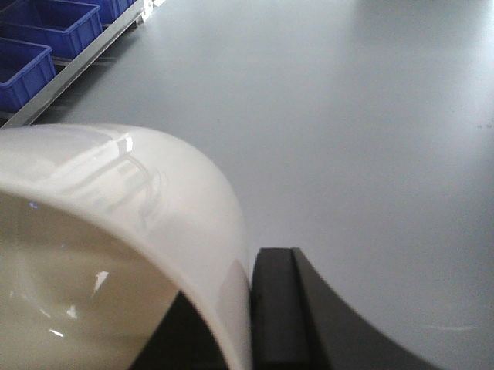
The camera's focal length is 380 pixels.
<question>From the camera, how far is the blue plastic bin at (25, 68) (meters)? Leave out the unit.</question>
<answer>1.786</answer>
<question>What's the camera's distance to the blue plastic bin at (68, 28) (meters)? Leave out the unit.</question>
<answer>2.305</answer>
